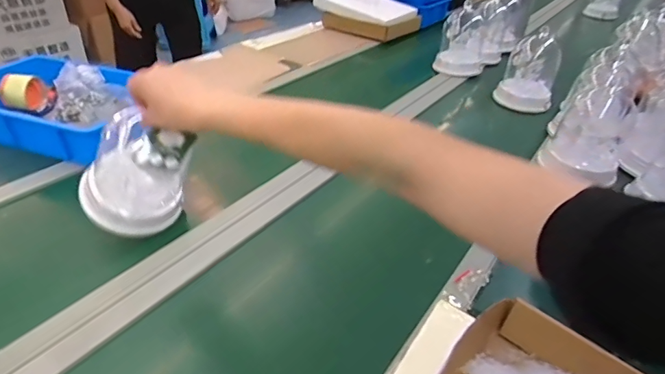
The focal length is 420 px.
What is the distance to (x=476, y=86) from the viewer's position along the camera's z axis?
4.613 ft

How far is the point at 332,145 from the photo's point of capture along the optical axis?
1.290 ft

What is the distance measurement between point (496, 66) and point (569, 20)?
961 mm

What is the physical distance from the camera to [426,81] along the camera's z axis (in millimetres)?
1483

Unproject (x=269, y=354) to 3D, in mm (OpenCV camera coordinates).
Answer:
(-113, 301, 763)

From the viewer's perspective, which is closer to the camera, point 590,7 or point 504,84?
point 504,84

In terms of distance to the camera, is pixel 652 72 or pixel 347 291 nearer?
pixel 347 291

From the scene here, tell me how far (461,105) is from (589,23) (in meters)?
0.949

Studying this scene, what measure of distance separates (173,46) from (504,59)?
4.982 feet

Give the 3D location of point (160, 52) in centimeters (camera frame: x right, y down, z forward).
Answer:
(-84.9, -66.3, 209.1)

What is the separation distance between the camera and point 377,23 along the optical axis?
1.520 metres

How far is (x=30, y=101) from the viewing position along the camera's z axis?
95.0 centimetres

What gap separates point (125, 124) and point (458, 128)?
1.128 meters

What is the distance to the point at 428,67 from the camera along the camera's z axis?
145.8cm

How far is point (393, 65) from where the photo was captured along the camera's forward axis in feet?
5.294

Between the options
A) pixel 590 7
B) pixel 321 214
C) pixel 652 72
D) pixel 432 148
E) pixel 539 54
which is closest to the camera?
pixel 432 148

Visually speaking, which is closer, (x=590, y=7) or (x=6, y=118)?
(x=6, y=118)

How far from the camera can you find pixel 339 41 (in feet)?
5.268

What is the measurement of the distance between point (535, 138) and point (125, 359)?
112.0cm

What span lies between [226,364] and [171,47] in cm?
175.8

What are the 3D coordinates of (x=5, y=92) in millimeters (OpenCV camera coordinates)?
(-705, -205, 917)

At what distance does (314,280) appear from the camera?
2.471 ft

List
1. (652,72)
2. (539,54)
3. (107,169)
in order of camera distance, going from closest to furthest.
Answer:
(107,169) < (539,54) < (652,72)
